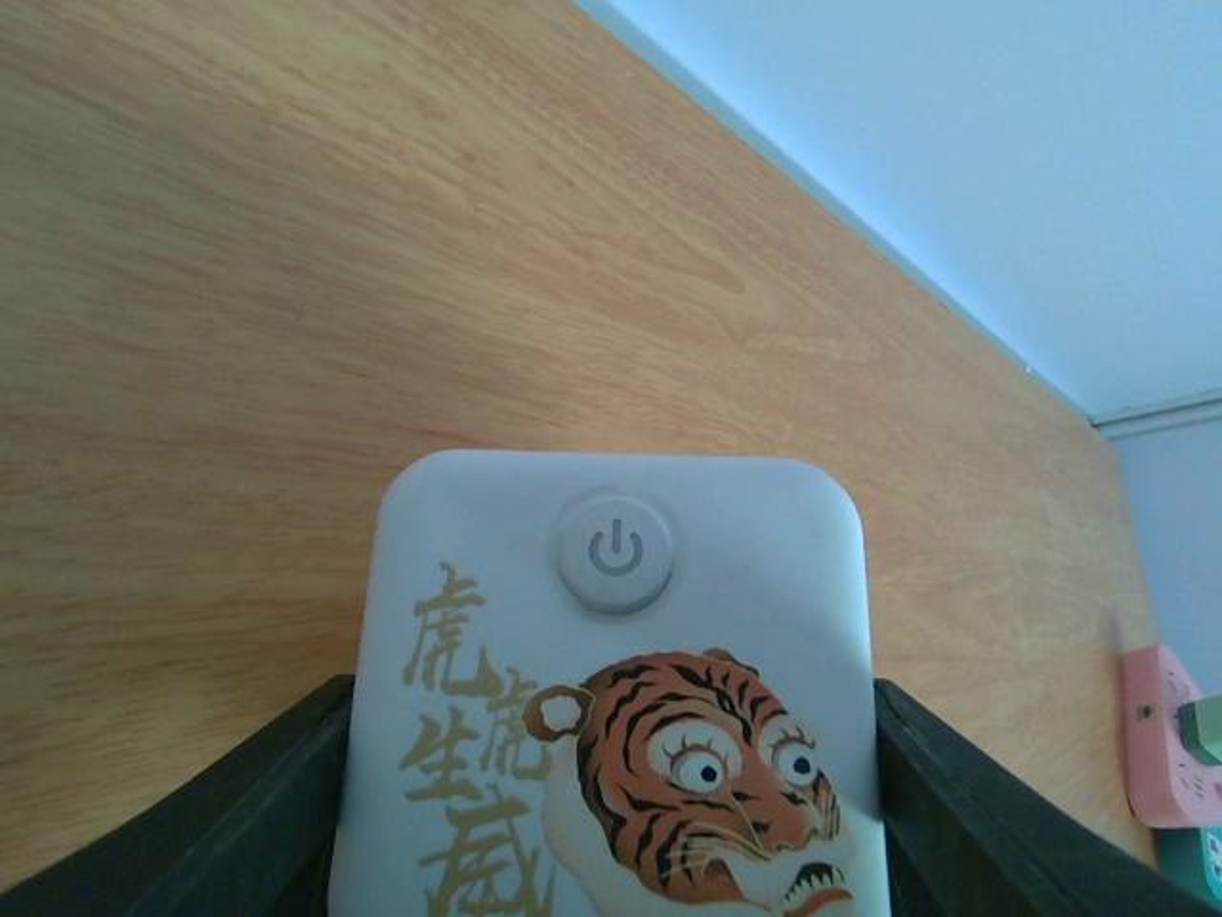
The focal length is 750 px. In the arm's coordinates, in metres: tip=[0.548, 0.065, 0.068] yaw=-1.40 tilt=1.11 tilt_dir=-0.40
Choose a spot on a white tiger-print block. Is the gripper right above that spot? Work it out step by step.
White tiger-print block: at (623, 709)
Where the gripper would land: (610, 717)
Gap right in the picture ≈ -0.013 m
Gap up in the picture ≈ 0.000 m
Picture right, in the arm's axes = (cos(yaw), sin(yaw)) = (cos(-1.40), sin(-1.40)) = (0.170, -0.985)
Picture up, in the arm's axes = (-sin(yaw), cos(yaw)) = (0.985, 0.170)
Move = gap right × picture right + gap up × picture up = -0.013 × (0.170, -0.985) + 0.000 × (0.985, 0.170) = (-0.002, 0.013) m
Goal = tip + move = (0.548, 0.065) + (-0.002, 0.013) = (0.546, 0.078) m
Distance to move = √((-0.002)² + 0.013²) = 0.013 m
Lined up (within 0.02 m)? 0.013 < 0.02, so yes
